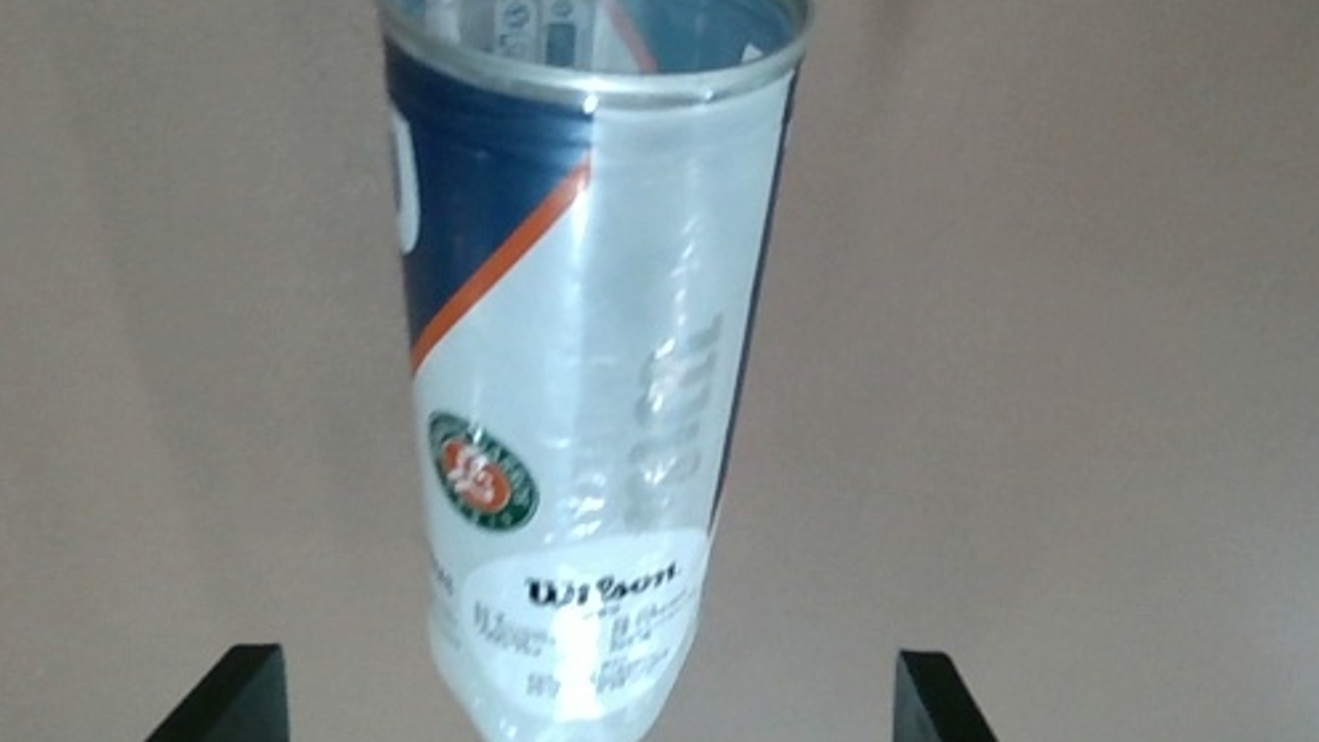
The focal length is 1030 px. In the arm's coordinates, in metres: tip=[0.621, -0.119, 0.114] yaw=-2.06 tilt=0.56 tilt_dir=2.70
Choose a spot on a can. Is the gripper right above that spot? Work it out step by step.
Can: pixel (602, 408)
Going straight down, the gripper lands at: (592, 479)
Offset right in the image: about 0.002 m
Offset up in the image: about 0.019 m
Image right, in the arm's axes = (cos(yaw), sin(yaw)) = (cos(-2.06), sin(-2.06)) = (-0.470, -0.883)
Image up, in the arm's axes = (-sin(yaw), cos(yaw)) = (0.883, -0.470)
Move = offset right * image right + offset up * image up = 0.002 * (-0.470, -0.883) + 0.019 * (0.883, -0.470) = (0.016, -0.011) m
Goal = tip + move = (0.621, -0.119) + (0.016, -0.011) = (0.637, -0.130) m
Length of the move = sqrt(0.016^2 + (-0.011)^2) = 0.019 m
Lined up (within 0.02 m)? 0.019 < 0.02, so yes
